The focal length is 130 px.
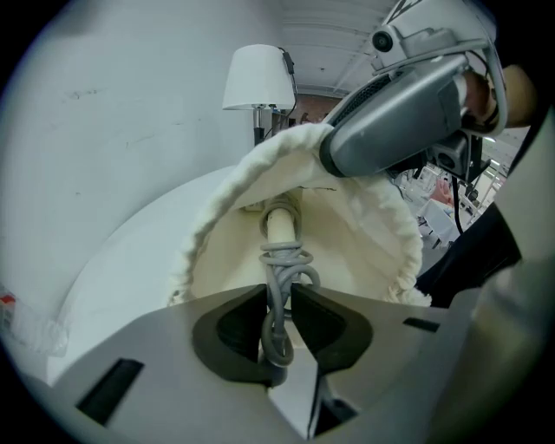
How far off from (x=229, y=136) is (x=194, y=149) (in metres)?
0.25

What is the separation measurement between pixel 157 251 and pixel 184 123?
42.3cm

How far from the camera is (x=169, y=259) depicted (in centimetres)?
16.4

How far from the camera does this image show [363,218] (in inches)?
3.43

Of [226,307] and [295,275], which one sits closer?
[226,307]

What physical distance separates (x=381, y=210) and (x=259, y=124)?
43.2cm

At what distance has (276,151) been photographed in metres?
0.05

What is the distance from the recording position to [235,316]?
63mm

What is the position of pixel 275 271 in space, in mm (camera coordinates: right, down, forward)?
(-2, 39, 99)

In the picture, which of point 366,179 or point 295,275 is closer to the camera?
point 366,179

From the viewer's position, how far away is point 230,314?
0.195ft

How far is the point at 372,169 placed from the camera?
49mm

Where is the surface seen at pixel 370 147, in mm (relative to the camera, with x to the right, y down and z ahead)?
(38, -30, 42)

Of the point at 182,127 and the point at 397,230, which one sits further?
the point at 182,127

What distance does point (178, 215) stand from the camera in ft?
0.78

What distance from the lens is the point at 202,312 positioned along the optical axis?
0.177 ft

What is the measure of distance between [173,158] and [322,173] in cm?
47.3
